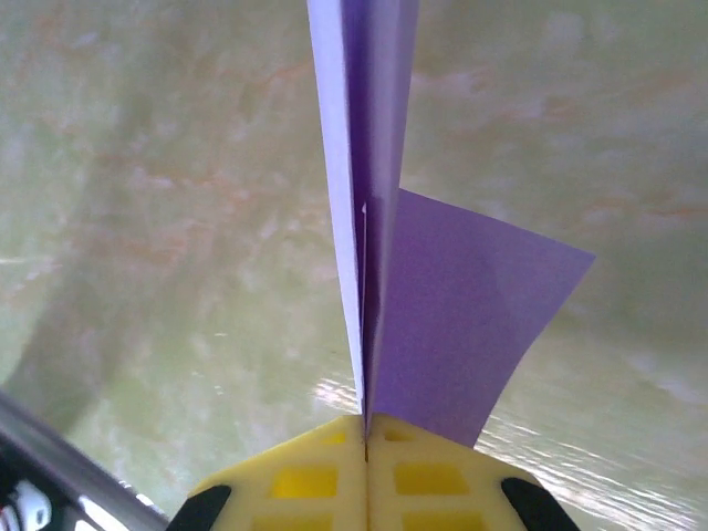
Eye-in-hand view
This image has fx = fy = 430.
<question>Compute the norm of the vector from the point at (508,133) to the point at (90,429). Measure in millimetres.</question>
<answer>312</answer>
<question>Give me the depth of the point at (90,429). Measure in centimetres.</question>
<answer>28.7</answer>
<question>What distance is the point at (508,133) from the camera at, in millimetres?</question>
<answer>160</answer>
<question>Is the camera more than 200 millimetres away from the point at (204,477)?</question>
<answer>yes</answer>
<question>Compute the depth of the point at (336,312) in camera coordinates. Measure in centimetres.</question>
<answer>19.7</answer>
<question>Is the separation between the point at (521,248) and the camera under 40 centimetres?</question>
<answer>yes</answer>
